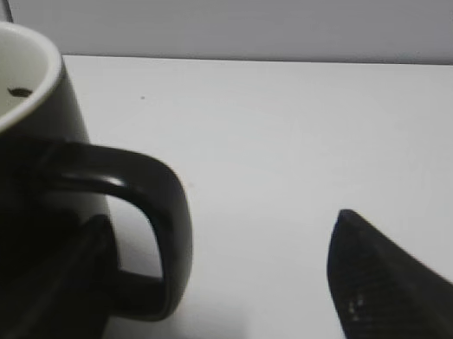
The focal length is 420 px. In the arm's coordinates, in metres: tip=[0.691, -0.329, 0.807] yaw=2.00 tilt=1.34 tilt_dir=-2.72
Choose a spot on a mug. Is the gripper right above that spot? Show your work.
Mug: pixel (3, 167)
Where the gripper would land: (224, 319)
Offset right in the image ≈ -0.045 m
Offset up in the image ≈ -0.012 m, after correcting for the viewing angle (in raw pixels, the point is above the landing spot)
Image right, in the arm's axes = (cos(yaw), sin(yaw)) = (cos(2.00), sin(2.00)) = (-0.416, 0.909)
Image up, in the arm's axes = (-sin(yaw), cos(yaw)) = (-0.909, -0.416)
Move = offset right × image right + offset up × image up = -0.045 × (-0.416, 0.909) + (-0.012) × (-0.909, -0.416) = (0.030, -0.036) m
Goal = tip + move = (0.691, -0.329) + (0.030, -0.036) = (0.721, -0.365) m
Length of the move = √(0.030² + (-0.036)²) = 0.047 m
Lined up (within 0.02 m)? 0.047 ≥ 0.02, so no
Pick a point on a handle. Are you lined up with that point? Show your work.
Handle: pixel (159, 228)
Where the gripper would land: (224, 319)
Offset right in the image ≈ -0.016 m
Offset up in the image ≈ -0.015 m, after correcting for the viewing angle (in raw pixels, the point is above the landing spot)
Image right, in the arm's axes = (cos(yaw), sin(yaw)) = (cos(2.00), sin(2.00)) = (-0.416, 0.909)
Image up, in the arm's axes = (-sin(yaw), cos(yaw)) = (-0.909, -0.416)
Move = offset right × image right + offset up × image up = -0.016 × (-0.416, 0.909) + (-0.015) × (-0.909, -0.416) = (0.020, -0.008) m
Goal = tip + move = (0.691, -0.329) + (0.020, -0.008) = (0.711, -0.337) m
Length of the move = √(0.020² + (-0.008)²) = 0.022 m
Lined up (within 0.02 m)? 0.022 ≥ 0.02, so no
